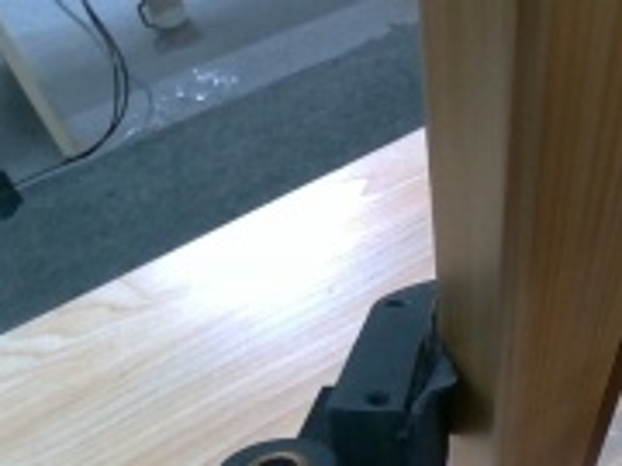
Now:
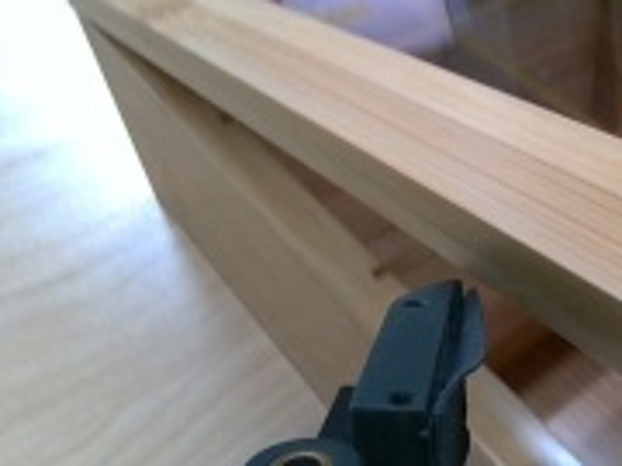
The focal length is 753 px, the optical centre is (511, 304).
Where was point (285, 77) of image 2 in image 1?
out of view
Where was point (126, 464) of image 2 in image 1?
out of view
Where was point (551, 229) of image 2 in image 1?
out of view
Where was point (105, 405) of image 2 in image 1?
out of view
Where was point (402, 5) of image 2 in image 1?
out of view
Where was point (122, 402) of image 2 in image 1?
out of view
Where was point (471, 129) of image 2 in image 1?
out of view
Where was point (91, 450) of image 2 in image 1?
out of view
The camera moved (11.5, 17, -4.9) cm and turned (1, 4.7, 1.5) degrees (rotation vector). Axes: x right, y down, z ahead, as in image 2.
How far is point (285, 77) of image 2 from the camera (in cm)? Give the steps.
Match in image 1: out of view, so can't triangulate
Depth by eye ≈ 14.4 cm
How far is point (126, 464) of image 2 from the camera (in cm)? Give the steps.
Match in image 1: out of view, so can't triangulate
Depth by eye ≈ 20.9 cm
